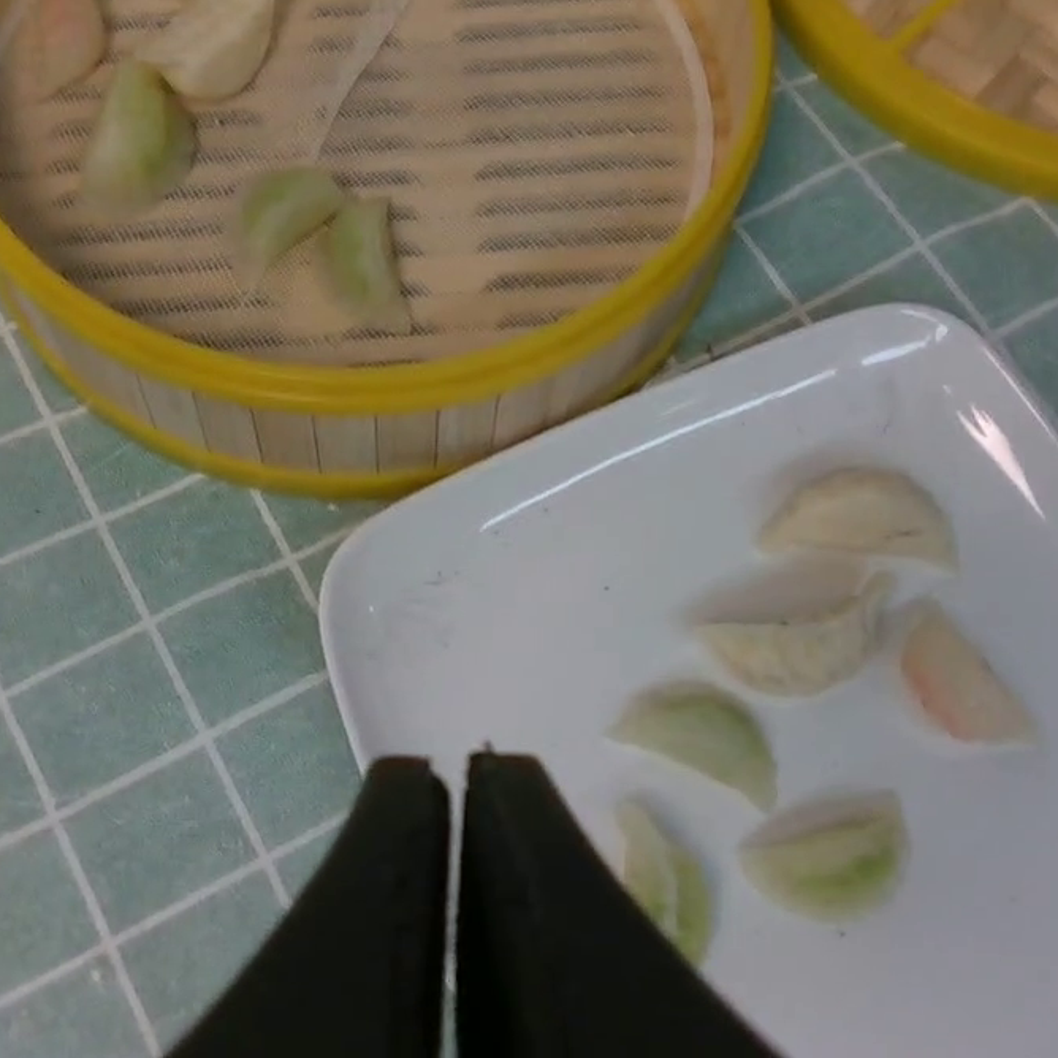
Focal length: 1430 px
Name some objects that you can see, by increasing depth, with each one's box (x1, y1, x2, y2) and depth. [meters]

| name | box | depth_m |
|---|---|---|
| dumpling | [740, 792, 909, 923] | 0.403 |
| dumpling | [697, 575, 893, 698] | 0.411 |
| dumpling | [608, 683, 778, 809] | 0.415 |
| dumpling | [900, 599, 1036, 744] | 0.426 |
| dumpling | [757, 469, 958, 572] | 0.437 |
| dumpling | [234, 166, 347, 282] | 0.441 |
| dumpling | [322, 198, 412, 333] | 0.441 |
| dumpling | [81, 60, 196, 217] | 0.448 |

